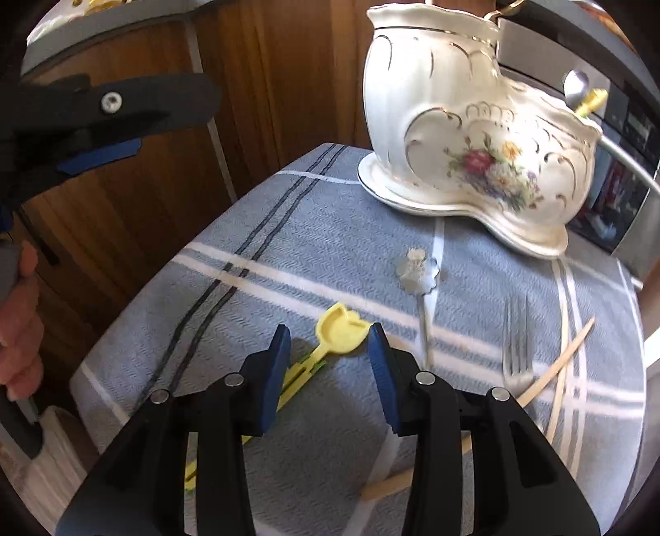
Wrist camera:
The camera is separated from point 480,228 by seventeen centimetres.
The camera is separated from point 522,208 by twelve centimetres.
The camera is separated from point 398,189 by seventeen centimetres.
